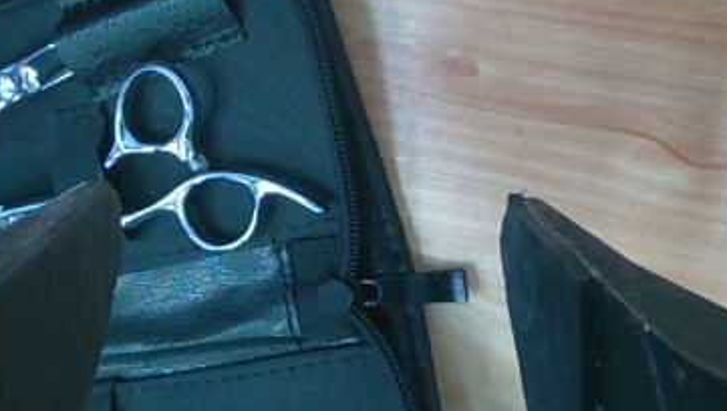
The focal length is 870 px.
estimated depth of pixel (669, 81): 19.8 cm
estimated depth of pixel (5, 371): 10.3 cm
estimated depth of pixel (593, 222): 21.5 cm
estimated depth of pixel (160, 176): 24.1 cm
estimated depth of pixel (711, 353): 8.0 cm
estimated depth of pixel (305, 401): 24.2 cm
